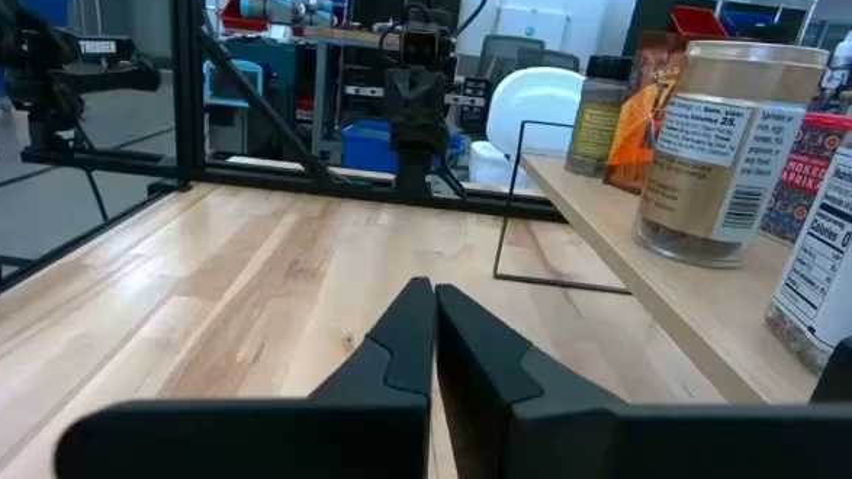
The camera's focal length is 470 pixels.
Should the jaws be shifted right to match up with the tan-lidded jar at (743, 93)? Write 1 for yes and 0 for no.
1
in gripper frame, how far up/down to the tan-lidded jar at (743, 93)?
Up: 0.035 m.
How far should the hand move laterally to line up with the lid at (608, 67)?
Right: 0.180 m.
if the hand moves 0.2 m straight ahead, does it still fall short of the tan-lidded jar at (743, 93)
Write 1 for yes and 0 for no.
0
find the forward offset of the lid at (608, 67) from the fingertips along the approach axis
Roughly 0.334 m.
